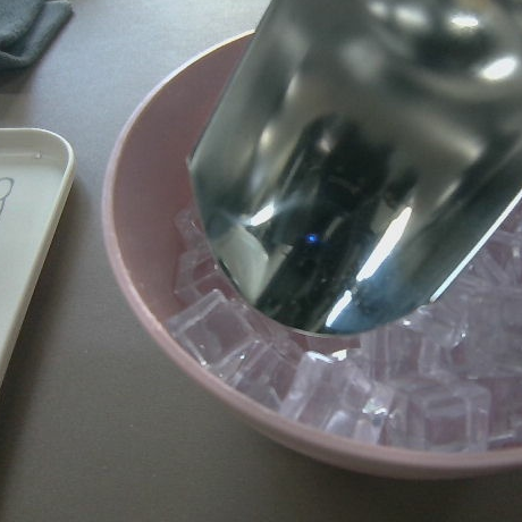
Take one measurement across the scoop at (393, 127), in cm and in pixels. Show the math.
True size ≈ 10.1 cm
Edges: (249, 47), (520, 197)
Size in pixels = √((520 - 249)² + (197 - 47)²) = 310 px
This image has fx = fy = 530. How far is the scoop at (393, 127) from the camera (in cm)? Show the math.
Distance from the camera = focal length · true size / size in pixels = 530 · 10.1 / 310 = 17.3 cm
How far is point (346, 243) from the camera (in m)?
0.17
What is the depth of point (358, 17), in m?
0.17
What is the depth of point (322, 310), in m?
0.17
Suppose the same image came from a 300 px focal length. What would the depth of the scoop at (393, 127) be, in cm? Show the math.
Distance from the camera = focal length · true size / size in pixels = 300 · 10.1 / 310 = 9.8 cm
